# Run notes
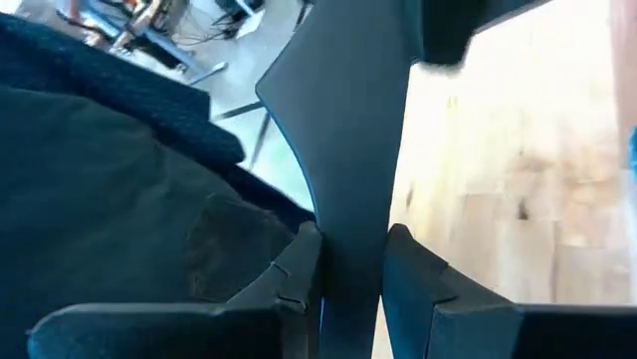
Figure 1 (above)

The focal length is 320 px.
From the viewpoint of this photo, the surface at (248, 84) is 2740 millimeters away.
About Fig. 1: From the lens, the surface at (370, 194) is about 105 millimeters away.
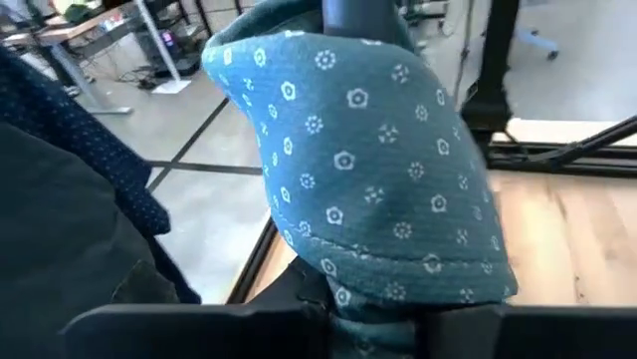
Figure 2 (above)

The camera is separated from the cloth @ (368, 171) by 68 millimeters.
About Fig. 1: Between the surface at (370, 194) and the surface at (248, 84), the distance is 2836 millimeters.
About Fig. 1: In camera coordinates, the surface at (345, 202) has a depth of 107 millimeters.
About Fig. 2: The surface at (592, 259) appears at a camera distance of 490 millimeters.
